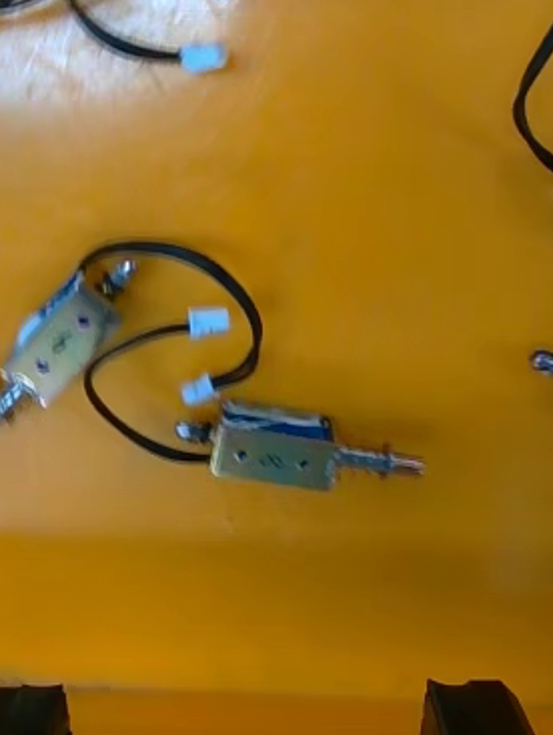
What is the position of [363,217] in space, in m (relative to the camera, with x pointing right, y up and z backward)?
(0.020, 0.035, -0.183)

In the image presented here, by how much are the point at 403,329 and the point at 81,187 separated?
0.08 m

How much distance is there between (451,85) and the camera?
173mm

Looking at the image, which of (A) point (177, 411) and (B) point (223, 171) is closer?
(B) point (223, 171)

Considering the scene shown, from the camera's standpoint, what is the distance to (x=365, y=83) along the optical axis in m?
0.17

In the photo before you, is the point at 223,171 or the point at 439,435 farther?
the point at 439,435

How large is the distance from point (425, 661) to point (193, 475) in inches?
3.55

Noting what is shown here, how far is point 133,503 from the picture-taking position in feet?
0.69

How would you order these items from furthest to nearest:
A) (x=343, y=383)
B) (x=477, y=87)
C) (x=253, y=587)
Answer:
(x=253, y=587) > (x=343, y=383) > (x=477, y=87)

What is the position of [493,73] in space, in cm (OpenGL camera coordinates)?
(4.8, 6.5, -17.2)

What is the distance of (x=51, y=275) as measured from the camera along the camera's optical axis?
0.613 ft

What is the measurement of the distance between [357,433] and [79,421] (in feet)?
0.23

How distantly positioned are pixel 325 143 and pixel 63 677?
0.17 metres

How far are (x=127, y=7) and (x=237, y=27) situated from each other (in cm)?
2.4

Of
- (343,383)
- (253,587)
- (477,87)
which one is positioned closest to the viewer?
(477,87)

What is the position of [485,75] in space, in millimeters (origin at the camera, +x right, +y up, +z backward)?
(46, 64, -172)

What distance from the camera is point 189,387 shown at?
0.638 ft

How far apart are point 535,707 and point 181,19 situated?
215 millimetres

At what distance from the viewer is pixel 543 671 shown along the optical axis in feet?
0.77

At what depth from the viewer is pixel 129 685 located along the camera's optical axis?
23.4cm

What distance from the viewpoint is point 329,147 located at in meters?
0.18

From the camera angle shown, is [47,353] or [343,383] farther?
[343,383]

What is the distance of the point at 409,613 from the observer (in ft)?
0.74
